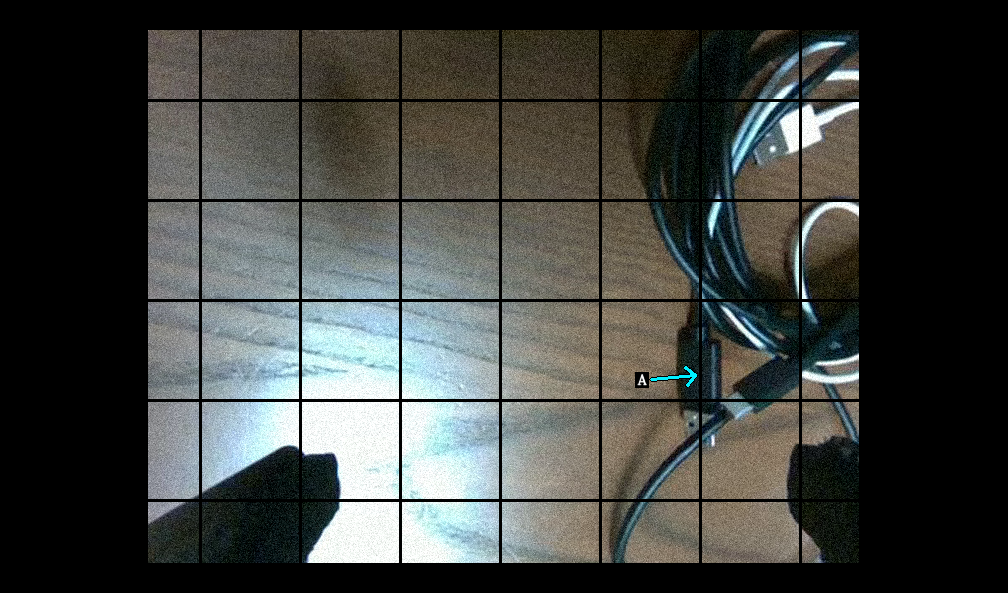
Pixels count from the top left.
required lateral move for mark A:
right
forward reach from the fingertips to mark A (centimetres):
9
